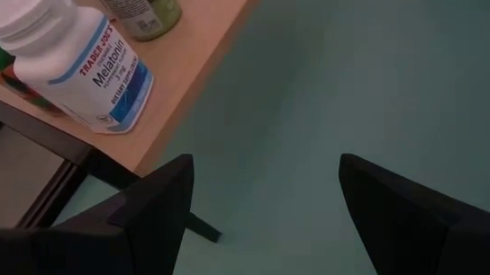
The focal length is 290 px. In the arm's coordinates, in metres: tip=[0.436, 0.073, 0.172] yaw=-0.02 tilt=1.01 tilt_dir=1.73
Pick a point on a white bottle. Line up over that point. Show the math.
White bottle: at (79, 65)
Going straight down, the gripper lands at: (311, 258)
Error right in the picture ≈ -0.085 m
Error up in the picture ≈ 0.055 m
Picture right, in the arm's axes = (cos(yaw), sin(yaw)) = (cos(-0.02), sin(-0.02)) = (1.000, -0.020)
Picture up, in the arm's axes = (-sin(yaw), cos(yaw)) = (0.020, 1.000)
Move = error right * picture right + error up * picture up = -0.085 * (1.000, -0.020) + 0.055 * (0.020, 1.000) = (-0.084, 0.057) m
Goal = tip + move = (0.436, 0.073) + (-0.084, 0.057) = (0.352, 0.130) m
Length of the move = sqrt((-0.084)^2 + 0.057^2) = 0.102 m
Already lined up (within 0.02 m)? 0.102 >= 0.02, so no
